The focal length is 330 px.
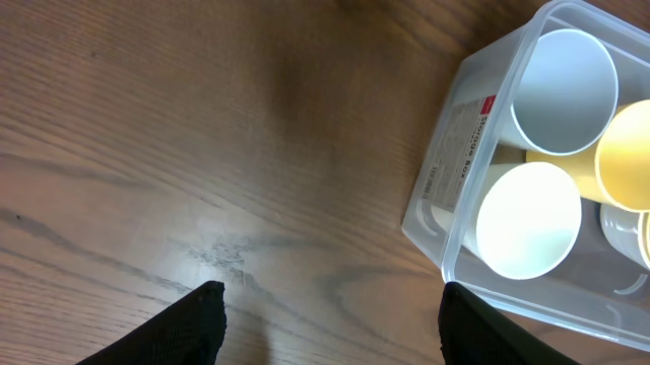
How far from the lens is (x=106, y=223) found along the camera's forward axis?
0.247 meters

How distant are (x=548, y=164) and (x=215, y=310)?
8.31 inches

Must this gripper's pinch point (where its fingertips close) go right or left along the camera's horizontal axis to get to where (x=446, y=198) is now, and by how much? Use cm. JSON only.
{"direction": "right", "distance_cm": 8.0}

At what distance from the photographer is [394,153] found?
0.922ft

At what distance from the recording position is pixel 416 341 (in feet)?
1.013

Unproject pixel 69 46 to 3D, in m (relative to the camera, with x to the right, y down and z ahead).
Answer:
(-0.180, -0.097, 0.228)

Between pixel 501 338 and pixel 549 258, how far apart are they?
0.191m

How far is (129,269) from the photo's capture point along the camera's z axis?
254mm

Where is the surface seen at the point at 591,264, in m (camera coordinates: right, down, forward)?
(0.268, 0.081, 0.332)

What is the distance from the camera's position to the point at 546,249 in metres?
0.216

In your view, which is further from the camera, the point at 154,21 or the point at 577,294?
the point at 577,294

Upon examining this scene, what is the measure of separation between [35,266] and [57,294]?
0.026 m

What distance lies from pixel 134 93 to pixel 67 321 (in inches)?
7.18

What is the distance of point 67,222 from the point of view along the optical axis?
9.53 inches

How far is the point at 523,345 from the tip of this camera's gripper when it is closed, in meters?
0.051

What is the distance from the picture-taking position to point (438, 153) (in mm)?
260

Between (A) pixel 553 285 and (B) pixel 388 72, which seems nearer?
(B) pixel 388 72

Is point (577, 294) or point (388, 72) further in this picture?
point (577, 294)

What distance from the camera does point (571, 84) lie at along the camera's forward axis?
0.752 ft

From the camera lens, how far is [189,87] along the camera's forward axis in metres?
0.246

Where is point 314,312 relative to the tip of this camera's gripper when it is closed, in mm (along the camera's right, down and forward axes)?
(-10, 78, 191)

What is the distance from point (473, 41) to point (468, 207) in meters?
0.166

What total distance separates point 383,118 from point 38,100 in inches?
9.99

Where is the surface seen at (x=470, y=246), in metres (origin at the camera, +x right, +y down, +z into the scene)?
(0.095, 0.041, 0.217)

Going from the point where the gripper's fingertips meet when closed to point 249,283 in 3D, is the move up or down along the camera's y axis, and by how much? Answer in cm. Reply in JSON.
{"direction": "down", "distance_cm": 4.8}
